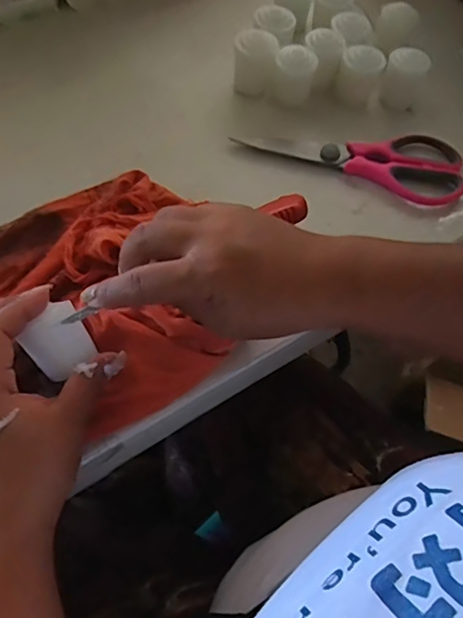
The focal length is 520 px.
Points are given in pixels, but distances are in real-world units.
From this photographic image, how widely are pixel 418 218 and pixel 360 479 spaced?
23.2 cm

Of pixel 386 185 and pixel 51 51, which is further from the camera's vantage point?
pixel 51 51

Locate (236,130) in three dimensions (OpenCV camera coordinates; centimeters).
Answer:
(0.5, -16.1, 47.4)

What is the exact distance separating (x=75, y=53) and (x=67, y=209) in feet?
0.717

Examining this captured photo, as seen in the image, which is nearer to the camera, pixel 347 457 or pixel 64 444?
pixel 64 444

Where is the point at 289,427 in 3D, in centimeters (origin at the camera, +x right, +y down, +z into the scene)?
(5.5, 11.2, 48.1)

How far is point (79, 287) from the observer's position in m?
0.374

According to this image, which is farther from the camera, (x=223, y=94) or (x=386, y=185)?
(x=223, y=94)

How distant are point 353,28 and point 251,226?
1.051ft

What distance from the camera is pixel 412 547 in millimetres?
222

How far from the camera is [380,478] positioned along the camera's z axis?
439 millimetres

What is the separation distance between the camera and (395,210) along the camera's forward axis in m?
0.440

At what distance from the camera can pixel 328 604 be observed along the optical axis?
0.219 m

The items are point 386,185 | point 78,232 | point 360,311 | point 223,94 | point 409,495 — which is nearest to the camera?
point 409,495

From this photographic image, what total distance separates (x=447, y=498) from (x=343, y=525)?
0.194 ft

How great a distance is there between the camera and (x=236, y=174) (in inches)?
17.34

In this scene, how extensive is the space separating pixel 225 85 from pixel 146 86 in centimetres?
7.6

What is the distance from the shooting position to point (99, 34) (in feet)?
1.819

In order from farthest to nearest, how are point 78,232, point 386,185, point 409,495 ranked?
point 386,185 → point 78,232 → point 409,495

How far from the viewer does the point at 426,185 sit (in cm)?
44.7

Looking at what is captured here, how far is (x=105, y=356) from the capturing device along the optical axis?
1.056ft

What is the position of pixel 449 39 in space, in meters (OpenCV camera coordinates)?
(0.238, -0.293, 0.567)

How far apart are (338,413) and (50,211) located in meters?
0.308
